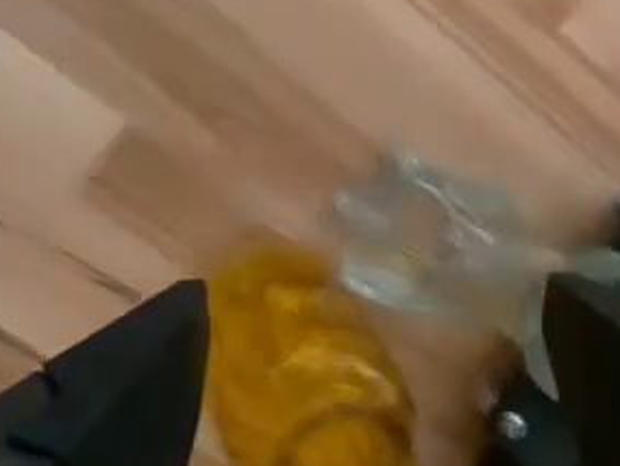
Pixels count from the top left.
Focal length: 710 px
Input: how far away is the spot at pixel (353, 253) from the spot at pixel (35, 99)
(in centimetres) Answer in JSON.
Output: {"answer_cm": 13.2}
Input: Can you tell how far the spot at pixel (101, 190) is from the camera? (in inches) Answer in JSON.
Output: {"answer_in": 10.1}
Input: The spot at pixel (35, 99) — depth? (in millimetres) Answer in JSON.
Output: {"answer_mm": 246}
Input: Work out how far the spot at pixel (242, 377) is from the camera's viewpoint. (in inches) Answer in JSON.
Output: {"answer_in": 9.3}
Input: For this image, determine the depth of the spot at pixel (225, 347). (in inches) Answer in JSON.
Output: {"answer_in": 10.0}
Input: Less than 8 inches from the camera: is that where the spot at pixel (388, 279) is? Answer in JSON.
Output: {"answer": false}
